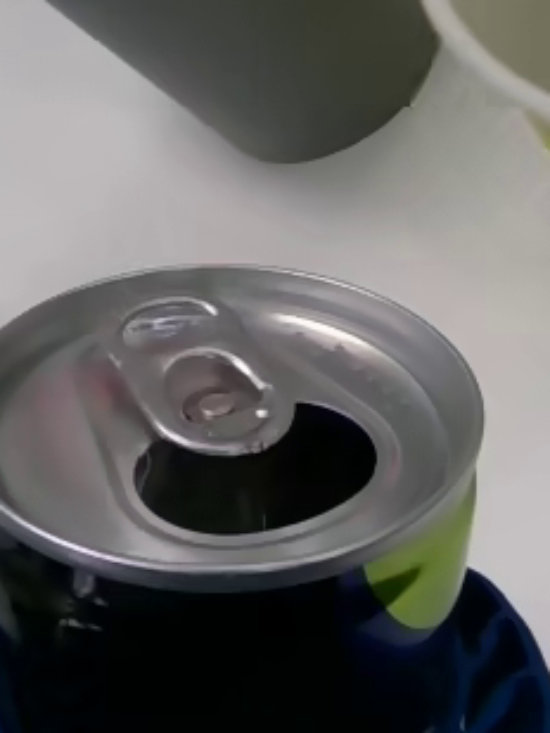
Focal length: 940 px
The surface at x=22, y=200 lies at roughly 641mm from the camera.
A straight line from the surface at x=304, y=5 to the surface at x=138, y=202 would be 205mm long.
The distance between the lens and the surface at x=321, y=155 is 528mm.
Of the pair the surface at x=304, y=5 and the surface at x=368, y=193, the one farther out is the surface at x=368, y=193.
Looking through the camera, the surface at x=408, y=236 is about 482mm away.
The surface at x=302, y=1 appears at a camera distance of 415mm.
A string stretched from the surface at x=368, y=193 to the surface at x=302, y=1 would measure 122mm.
